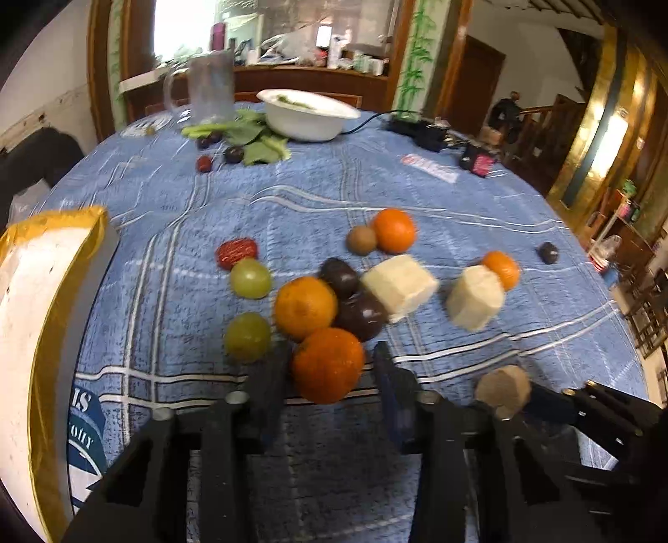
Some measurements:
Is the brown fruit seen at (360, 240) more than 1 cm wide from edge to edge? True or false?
true

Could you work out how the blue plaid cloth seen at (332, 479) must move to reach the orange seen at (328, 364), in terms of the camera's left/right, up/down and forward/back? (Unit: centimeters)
0.2 cm left, 5.7 cm up, 0.9 cm forward

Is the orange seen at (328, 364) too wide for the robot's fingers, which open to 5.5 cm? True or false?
false

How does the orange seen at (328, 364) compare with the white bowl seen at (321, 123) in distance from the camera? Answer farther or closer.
closer

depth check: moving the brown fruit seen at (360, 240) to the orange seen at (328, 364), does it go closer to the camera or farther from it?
closer

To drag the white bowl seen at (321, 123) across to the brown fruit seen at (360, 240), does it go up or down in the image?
down

